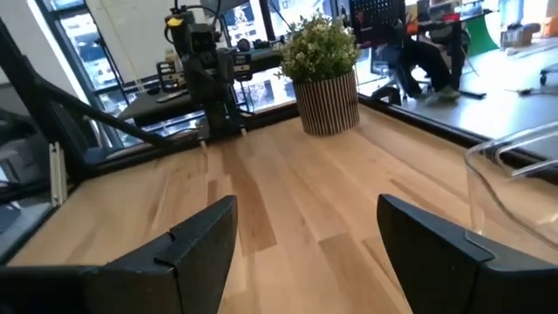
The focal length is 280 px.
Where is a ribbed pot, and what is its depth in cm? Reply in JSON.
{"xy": [326, 97], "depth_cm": 56.3}
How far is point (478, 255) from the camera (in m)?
0.06
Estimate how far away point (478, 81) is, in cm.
293.3
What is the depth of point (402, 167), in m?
0.43
